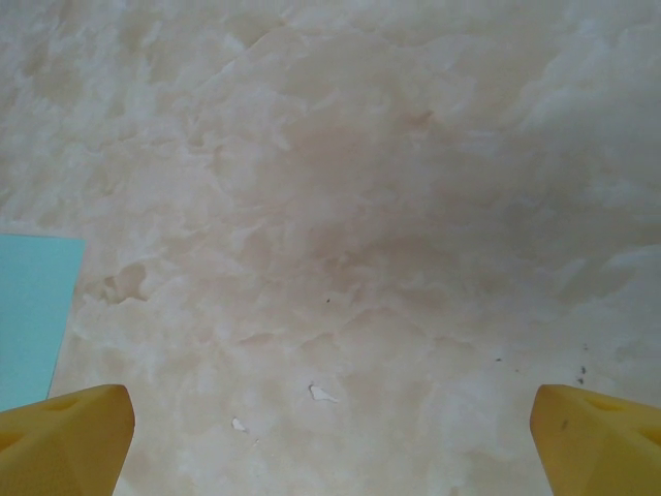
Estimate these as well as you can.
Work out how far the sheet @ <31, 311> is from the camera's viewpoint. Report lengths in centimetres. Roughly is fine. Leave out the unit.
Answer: 31
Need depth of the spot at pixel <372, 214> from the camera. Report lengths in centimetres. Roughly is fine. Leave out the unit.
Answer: 22
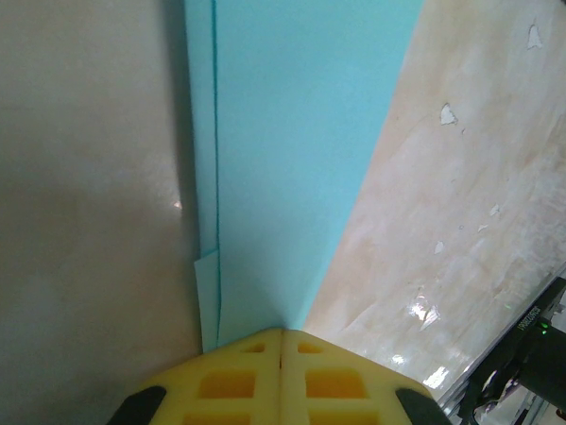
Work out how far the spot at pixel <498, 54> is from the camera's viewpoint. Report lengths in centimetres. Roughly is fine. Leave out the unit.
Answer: 11
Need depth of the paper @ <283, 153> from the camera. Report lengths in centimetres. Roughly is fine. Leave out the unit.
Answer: 7
